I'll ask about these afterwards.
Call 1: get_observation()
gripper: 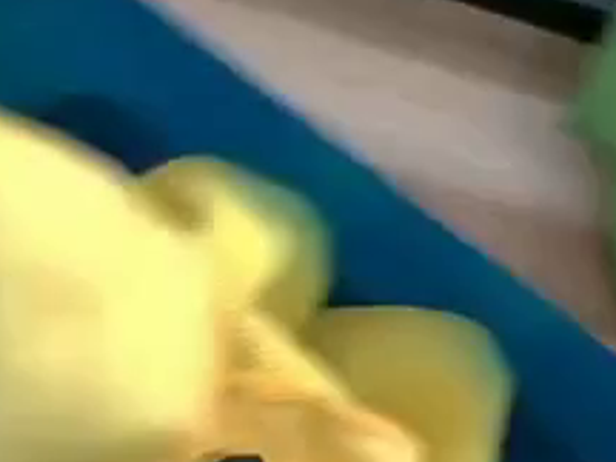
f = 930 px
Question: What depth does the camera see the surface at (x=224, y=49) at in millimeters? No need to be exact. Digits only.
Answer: 312

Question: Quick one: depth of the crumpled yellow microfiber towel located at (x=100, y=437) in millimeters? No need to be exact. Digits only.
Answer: 184

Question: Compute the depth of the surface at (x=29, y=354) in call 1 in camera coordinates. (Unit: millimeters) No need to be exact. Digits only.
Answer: 186

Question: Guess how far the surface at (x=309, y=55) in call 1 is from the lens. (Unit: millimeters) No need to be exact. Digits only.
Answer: 313

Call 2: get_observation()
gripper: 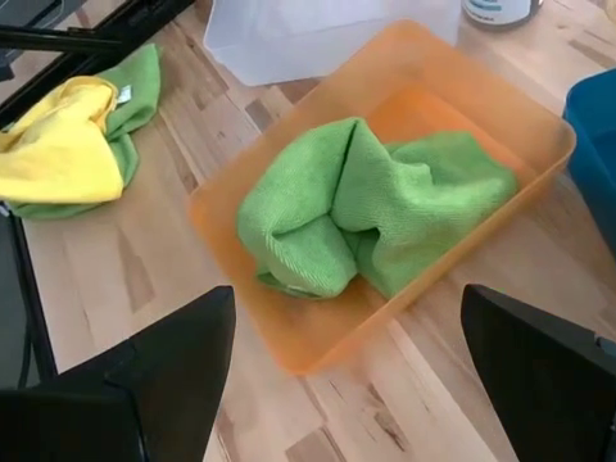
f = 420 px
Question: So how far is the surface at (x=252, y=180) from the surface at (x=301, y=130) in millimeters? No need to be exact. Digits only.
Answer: 66

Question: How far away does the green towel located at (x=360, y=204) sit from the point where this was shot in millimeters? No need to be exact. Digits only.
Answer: 318

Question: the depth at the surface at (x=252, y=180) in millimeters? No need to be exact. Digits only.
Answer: 387

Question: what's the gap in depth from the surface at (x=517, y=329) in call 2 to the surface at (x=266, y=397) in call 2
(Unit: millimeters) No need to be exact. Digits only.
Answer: 268

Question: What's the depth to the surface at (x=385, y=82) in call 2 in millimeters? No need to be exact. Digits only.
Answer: 395

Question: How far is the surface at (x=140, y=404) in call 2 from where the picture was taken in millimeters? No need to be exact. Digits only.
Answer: 60

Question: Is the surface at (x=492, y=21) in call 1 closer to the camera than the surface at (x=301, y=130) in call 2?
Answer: yes

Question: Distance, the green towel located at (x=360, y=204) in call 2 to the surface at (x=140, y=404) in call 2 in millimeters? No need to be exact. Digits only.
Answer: 269

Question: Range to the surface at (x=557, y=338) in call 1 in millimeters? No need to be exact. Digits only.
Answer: 218

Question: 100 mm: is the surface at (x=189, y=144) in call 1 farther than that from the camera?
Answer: yes

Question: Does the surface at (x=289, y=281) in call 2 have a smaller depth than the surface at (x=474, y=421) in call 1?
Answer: no

